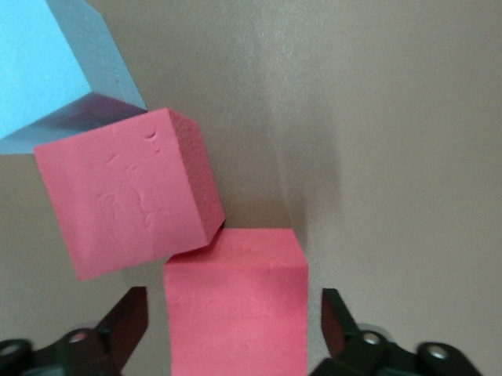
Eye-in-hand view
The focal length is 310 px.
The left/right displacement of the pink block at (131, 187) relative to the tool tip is 4.0 cm to the left.
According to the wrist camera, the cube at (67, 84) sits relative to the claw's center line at 10.8 cm up.
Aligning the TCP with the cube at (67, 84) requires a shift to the left.
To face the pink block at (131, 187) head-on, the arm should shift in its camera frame up.
